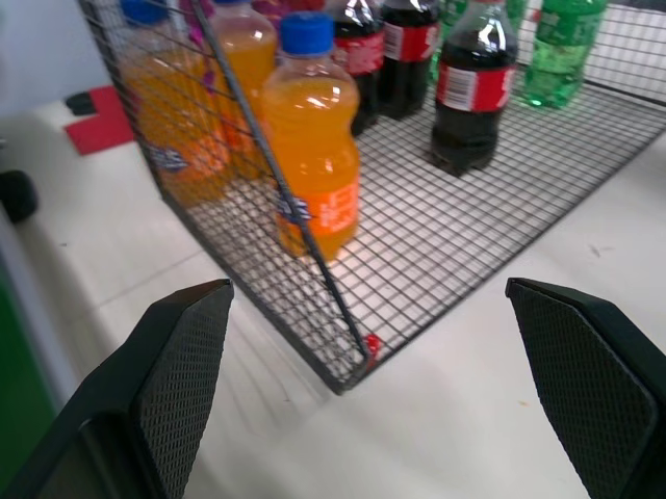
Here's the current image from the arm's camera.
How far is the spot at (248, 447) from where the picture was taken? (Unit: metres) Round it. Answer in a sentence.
In this image, the depth of the spot at (248, 447) is roughly 0.21 m.
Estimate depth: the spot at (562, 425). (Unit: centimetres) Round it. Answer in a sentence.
The distance from the camera to the spot at (562, 425) is 8 cm.
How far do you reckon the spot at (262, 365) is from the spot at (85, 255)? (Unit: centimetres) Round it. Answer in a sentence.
distance from the spot at (262, 365) to the spot at (85, 255) is roughly 18 cm
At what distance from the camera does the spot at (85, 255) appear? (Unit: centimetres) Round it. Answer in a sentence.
From the lens, the spot at (85, 255) is about 31 cm away.
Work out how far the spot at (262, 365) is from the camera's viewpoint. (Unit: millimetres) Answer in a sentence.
In camera coordinates, the spot at (262, 365) has a depth of 241 mm.
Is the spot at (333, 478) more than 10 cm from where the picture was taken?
yes
